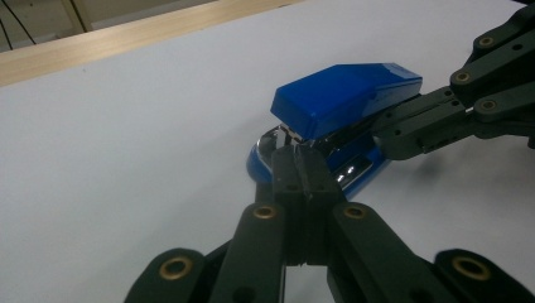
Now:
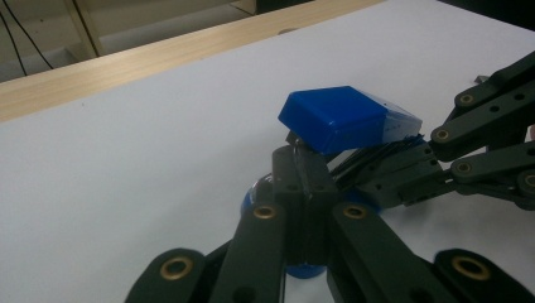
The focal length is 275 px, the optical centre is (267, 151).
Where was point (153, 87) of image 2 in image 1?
[154, 55]
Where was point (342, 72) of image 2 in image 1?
[342, 42]
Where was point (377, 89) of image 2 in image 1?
[377, 57]
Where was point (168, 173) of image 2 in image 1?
[173, 133]
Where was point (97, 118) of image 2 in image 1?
[99, 83]
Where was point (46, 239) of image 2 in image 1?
[55, 191]
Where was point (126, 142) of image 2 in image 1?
[130, 104]
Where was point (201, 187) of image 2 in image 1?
[206, 145]
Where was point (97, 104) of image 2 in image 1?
[99, 70]
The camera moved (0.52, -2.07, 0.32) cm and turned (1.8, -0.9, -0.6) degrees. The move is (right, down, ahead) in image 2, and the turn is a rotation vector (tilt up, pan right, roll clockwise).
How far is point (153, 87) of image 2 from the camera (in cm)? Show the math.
Same point in image 1: (154, 55)
Lens distortion: small
With the camera's turn undone = (154, 55) rotated by (-1.8, 0.9, 0.6) degrees = (161, 64)
Parallax in y = 64 - 87 = -23 px
Pixels from centre = 64 - 151 = -87 px
Depth = (focal length · move down - pixels from centre · move ahead) / parallax = (275 · (-2.07) - (-87) · 0.32) / (-23) = (-569.25 - (-27.84)) / (-23) = -541.41 / (-23) = 23.5 cm
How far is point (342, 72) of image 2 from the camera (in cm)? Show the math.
Same point in image 1: (342, 42)
Lens distortion: small
With the camera's turn undone = (342, 42) rotated by (-1.8, 0.9, 0.6) degrees = (347, 52)
Parallax in y = 52 - 72 = -20 px
Pixels from centre = 52 - 151 = -99 px
Depth = (focal length · move down - pixels from centre · move ahead) / parallax = (275 · (-2.07) - (-99) · 0.32) / (-20) = (-569.25 - (-31.68)) / (-20) = -537.57 / (-20) = 26.9 cm
